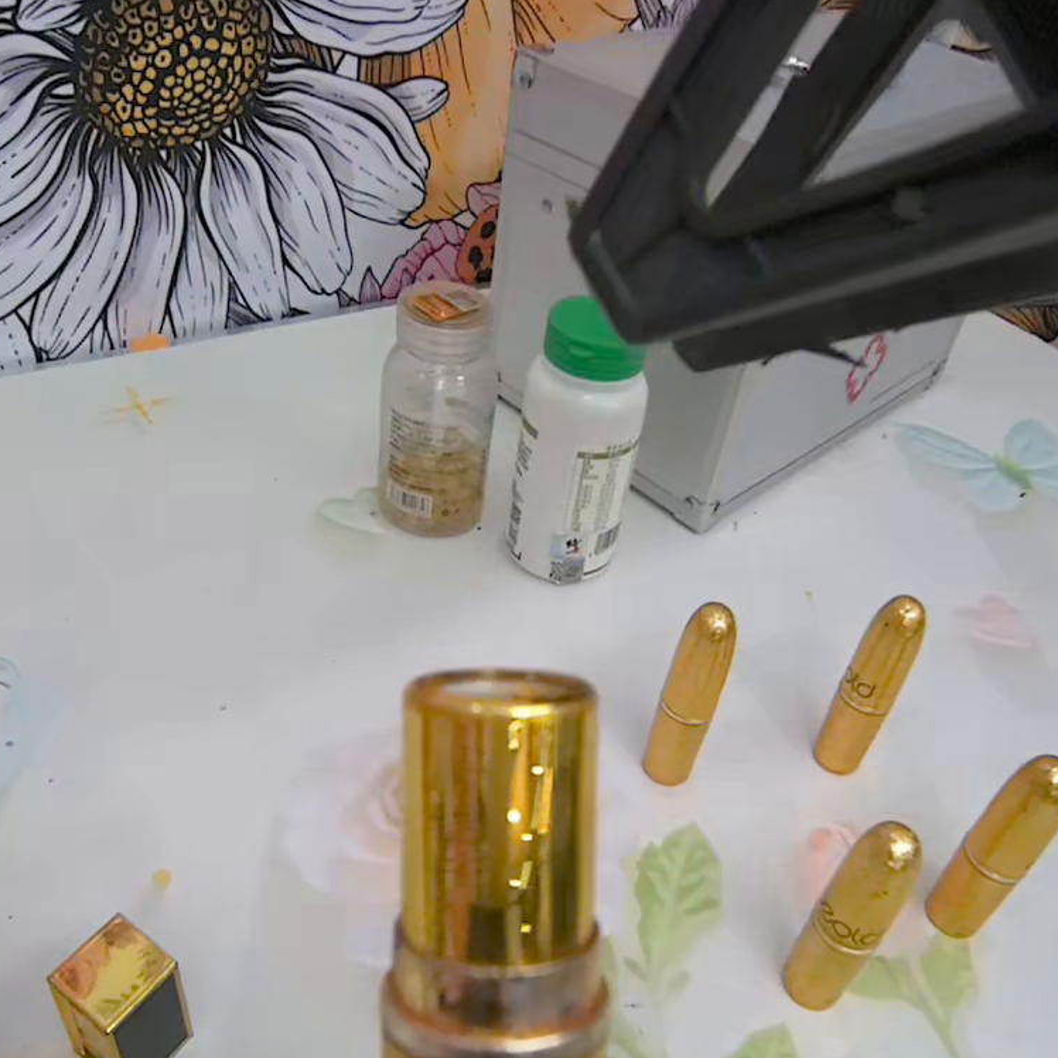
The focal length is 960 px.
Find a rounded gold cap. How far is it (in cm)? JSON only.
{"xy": [504, 730], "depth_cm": 7.5}
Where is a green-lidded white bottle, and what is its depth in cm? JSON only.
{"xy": [589, 395], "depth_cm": 37.3}
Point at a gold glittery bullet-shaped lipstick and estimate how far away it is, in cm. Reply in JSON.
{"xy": [692, 689], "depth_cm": 32.6}
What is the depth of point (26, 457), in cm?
45.2
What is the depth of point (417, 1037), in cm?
8.0
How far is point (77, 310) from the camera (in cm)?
54.1
